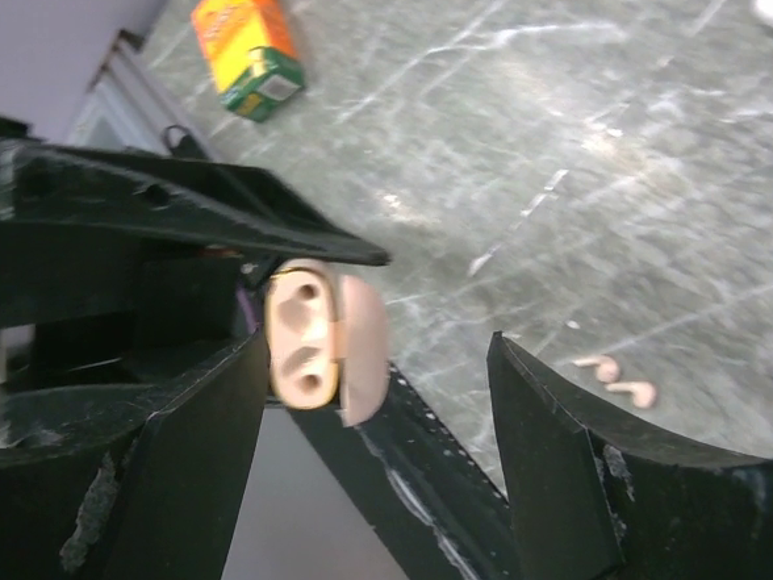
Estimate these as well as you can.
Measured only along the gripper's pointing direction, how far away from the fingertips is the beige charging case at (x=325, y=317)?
23 millimetres

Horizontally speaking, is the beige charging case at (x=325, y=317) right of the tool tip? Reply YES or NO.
NO

